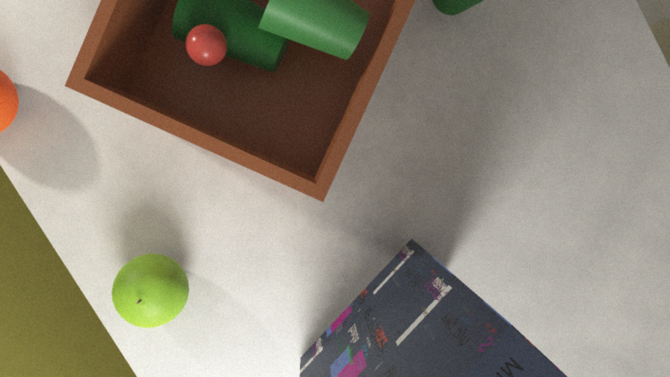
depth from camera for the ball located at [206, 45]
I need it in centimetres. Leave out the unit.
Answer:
49
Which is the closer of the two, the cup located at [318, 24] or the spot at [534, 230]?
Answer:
cup located at [318, 24]
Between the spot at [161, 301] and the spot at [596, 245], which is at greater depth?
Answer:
spot at [596, 245]
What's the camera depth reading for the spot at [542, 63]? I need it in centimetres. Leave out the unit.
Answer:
61
